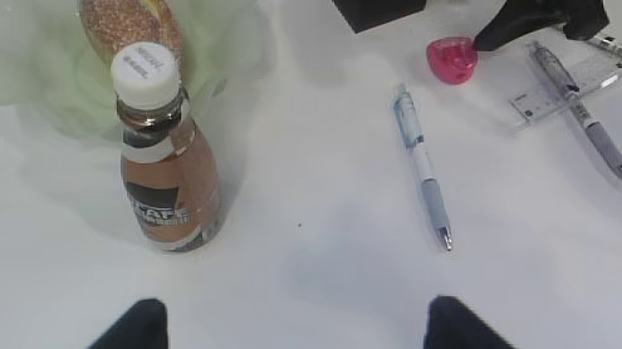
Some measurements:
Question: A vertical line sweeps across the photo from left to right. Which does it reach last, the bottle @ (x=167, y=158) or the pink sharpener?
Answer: The pink sharpener.

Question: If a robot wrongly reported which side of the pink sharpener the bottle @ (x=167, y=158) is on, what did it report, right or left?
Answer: Right.

